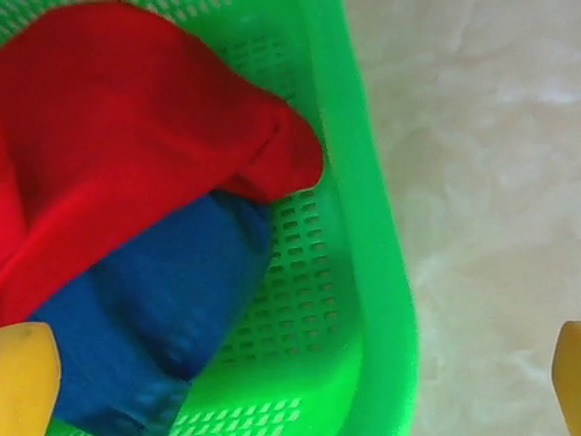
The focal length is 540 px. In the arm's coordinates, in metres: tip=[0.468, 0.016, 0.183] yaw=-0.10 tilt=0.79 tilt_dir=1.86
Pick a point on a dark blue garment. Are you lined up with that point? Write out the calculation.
Dark blue garment: pixel (151, 305)
Spot straight below the gripper: (394, 325)
Offset right in the picture ≈ -0.108 m
Offset up in the picture ≈ 0.005 m
Picture right, in the arm's axes = (cos(yaw), sin(yaw)) = (cos(-0.10), sin(-0.10)) = (0.995, -0.100)
Picture up, in the arm's axes = (-sin(yaw), cos(yaw)) = (0.100, 0.995)
Move = offset right · picture right + offset up · picture up = -0.108 · (0.995, -0.100) + 0.005 · (0.100, 0.995) = (-0.107, 0.016) m
Target = tip + move = (0.468, 0.016) + (-0.107, 0.016) = (0.361, 0.032) m
Distance to move = √((-0.107)² + 0.016²) = 0.108 m
Lined up (within 0.02 m)? 0.108 ≥ 0.02, so no
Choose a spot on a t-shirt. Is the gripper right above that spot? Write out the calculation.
T-shirt: pixel (97, 128)
Spot straight below the gripper: (394, 325)
Offset right in the picture ≈ -0.126 m
Offset up in the picture ≈ 0.078 m
Picture right, in the arm's axes = (cos(yaw), sin(yaw)) = (cos(-0.10), sin(-0.10)) = (0.995, -0.100)
Picture up, in the arm's axes = (-sin(yaw), cos(yaw)) = (0.100, 0.995)
Move = offset right · picture right + offset up · picture up = -0.126 · (0.995, -0.100) + 0.078 · (0.100, 0.995) = (-0.118, 0.090) m
Target = tip + move = (0.468, 0.016) + (-0.118, 0.090) = (0.350, 0.106) m
Distance to move = √((-0.118)² + 0.090²) = 0.148 m
Lined up (within 0.02 m)? 0.148 ≥ 0.02, so no
